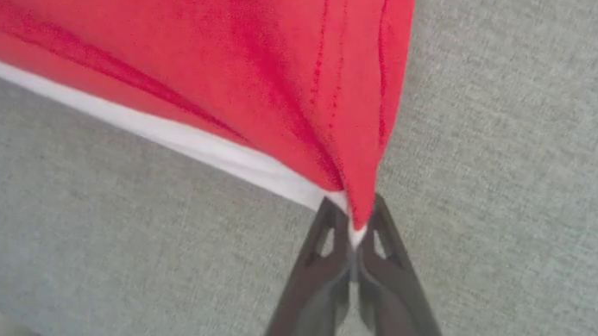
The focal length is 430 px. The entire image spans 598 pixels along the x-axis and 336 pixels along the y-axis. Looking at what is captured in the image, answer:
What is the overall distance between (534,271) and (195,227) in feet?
0.369

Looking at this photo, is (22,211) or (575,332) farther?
(22,211)

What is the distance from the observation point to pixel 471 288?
133 mm

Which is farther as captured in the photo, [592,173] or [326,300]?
[592,173]

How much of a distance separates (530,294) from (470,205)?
0.034 metres

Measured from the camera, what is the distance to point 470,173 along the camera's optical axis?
0.426 feet

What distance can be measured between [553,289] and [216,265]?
0.111 meters

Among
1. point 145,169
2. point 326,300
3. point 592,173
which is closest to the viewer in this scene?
point 326,300

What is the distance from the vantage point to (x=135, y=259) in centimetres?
15.7

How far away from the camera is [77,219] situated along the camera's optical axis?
6.31 inches

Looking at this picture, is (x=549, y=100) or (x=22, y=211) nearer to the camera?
(x=549, y=100)

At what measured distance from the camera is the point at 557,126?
0.124m

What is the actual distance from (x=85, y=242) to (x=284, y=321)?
0.117 m

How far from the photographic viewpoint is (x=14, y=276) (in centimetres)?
16.9

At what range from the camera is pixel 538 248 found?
12.8cm

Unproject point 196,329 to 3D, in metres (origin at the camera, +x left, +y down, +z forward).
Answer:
(0.036, 0.057, 0.155)

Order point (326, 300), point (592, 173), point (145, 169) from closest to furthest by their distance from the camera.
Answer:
1. point (326, 300)
2. point (592, 173)
3. point (145, 169)

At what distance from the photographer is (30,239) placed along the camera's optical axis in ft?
0.544

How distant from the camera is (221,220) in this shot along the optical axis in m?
0.148

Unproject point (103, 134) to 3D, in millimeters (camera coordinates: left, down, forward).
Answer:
(68, -12, 154)

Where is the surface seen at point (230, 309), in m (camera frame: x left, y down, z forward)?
(0.023, 0.049, 0.151)

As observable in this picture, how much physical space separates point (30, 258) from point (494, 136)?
171mm

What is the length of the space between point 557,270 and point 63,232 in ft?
0.559
